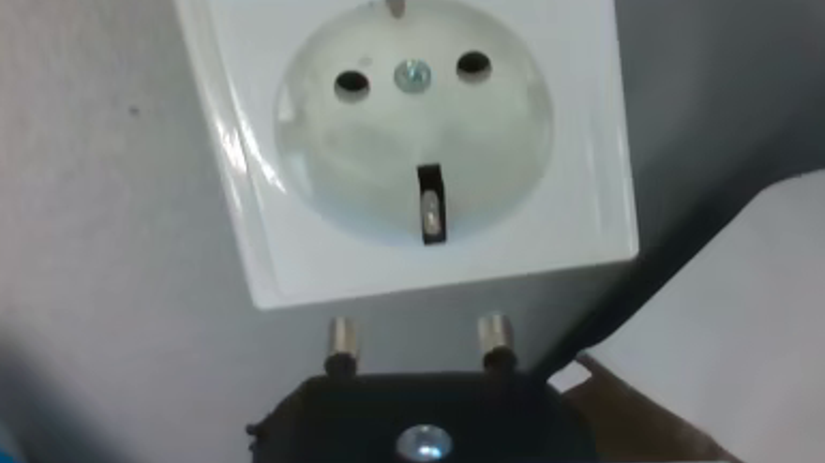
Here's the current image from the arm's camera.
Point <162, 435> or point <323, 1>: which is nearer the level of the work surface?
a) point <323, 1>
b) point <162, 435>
b) point <162, 435>
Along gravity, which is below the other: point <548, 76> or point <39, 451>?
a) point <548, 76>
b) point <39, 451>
b) point <39, 451>
